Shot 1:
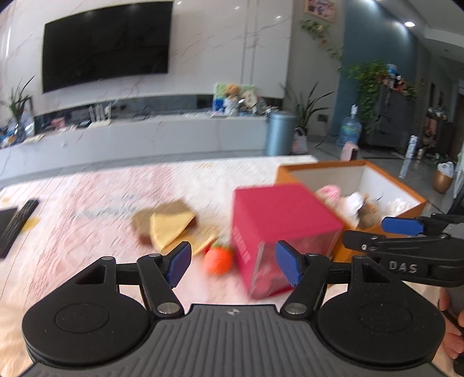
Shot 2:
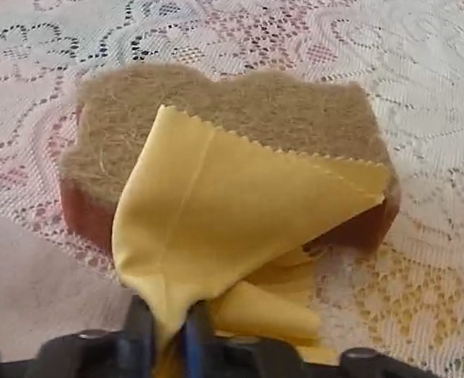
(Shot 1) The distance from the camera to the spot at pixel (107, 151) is 5.2 ft.
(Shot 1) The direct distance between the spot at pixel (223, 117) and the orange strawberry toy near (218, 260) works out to 5.5 ft.
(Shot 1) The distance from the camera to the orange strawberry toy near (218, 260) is 1.0 ft.
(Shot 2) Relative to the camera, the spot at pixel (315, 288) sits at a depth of 0.6 ft.
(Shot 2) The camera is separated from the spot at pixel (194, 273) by 0.5 ft.
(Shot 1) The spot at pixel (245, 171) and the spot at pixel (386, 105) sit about 8.8 ft from each other.
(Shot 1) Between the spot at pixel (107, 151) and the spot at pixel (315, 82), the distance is 7.3 ft.
